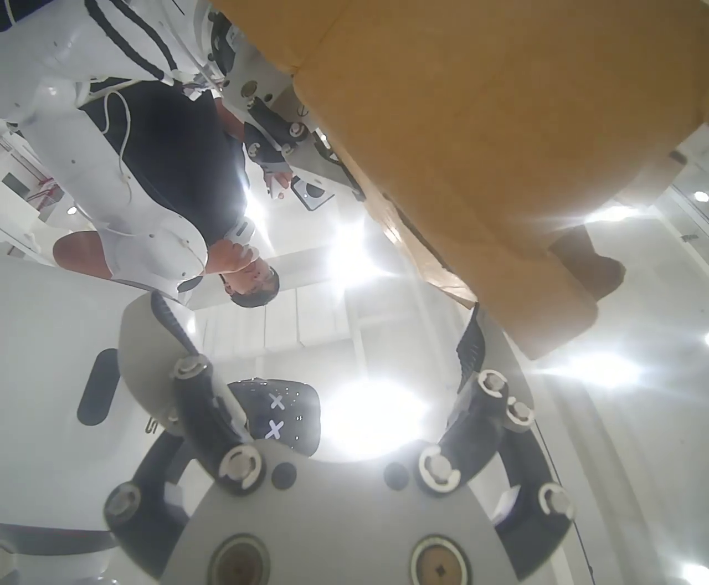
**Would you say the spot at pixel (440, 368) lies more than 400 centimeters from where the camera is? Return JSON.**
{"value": true}

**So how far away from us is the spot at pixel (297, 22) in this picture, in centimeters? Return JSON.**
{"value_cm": 9.4}

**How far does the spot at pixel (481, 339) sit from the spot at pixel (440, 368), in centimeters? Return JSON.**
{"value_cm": 558.4}

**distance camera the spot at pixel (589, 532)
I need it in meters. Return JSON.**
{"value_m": 2.605}

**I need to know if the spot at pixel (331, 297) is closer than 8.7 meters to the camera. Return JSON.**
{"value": true}

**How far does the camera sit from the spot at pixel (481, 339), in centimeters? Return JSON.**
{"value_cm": 10.3}

